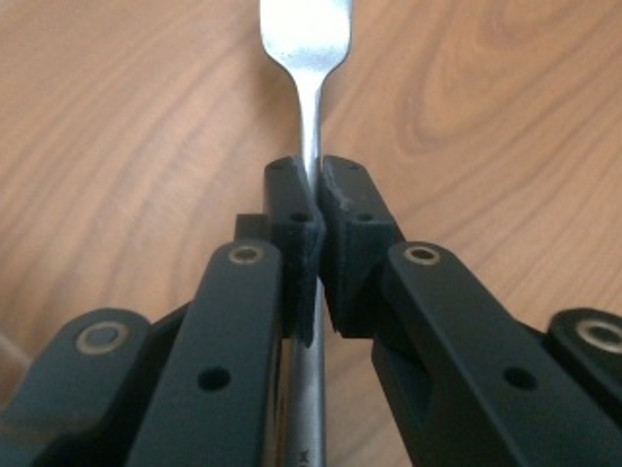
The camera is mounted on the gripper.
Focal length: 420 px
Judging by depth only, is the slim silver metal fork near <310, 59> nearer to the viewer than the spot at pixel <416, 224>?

yep

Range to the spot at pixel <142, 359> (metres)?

It's about 0.059 metres away.

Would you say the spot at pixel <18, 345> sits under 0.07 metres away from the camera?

nope

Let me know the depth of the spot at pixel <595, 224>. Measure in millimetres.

148 millimetres.

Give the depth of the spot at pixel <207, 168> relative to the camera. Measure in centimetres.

I'd estimate 12.0 centimetres.

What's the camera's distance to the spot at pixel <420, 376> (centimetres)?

7.5 centimetres from the camera.

